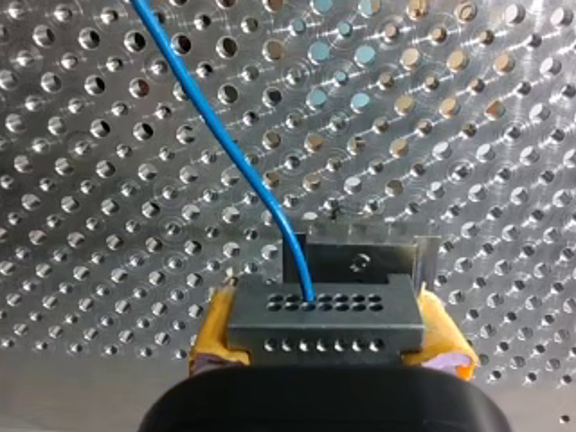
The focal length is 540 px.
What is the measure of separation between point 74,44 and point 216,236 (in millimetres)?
110

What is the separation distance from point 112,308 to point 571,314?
25.3cm

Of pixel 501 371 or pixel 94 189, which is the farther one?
pixel 501 371

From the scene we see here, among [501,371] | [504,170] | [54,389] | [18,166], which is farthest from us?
[54,389]

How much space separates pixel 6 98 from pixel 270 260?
0.481 feet

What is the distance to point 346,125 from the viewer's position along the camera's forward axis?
25.3 centimetres

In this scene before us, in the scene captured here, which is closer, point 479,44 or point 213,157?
point 479,44

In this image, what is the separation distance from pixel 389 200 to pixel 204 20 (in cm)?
11.9

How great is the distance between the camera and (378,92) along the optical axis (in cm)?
24.6

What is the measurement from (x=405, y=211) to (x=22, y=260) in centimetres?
20.6

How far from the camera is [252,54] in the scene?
244 mm

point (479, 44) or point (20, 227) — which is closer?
point (479, 44)

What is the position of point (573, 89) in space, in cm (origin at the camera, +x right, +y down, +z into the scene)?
(12.7, -5.7, 23.9)

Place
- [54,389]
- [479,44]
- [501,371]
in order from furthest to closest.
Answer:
[54,389] > [501,371] > [479,44]

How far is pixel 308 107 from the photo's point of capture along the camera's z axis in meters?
0.251

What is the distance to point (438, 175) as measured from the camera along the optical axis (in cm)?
25.9

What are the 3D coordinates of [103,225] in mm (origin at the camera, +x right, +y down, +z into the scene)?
(-96, 5, 288)

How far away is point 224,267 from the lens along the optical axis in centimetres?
29.1

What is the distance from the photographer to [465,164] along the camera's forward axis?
25.7cm

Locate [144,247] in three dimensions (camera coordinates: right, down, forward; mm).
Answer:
(-75, 17, 291)

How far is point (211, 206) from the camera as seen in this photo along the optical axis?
0.277 metres

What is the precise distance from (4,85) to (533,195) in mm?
255

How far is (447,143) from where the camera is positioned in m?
0.253
